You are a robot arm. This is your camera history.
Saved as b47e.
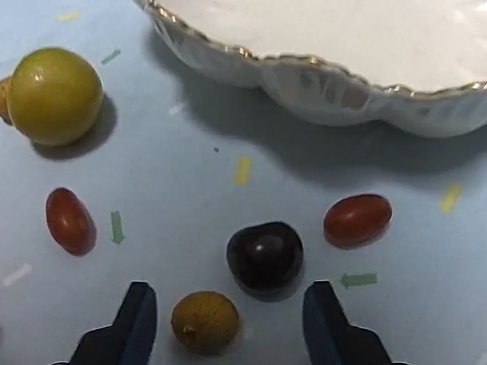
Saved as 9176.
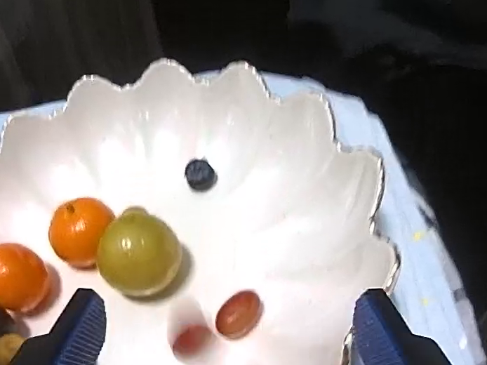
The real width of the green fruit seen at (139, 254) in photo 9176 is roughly 5.0 centimeters.
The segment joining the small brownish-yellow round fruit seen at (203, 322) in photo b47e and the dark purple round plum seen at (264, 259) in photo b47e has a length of 3.1 centimeters.
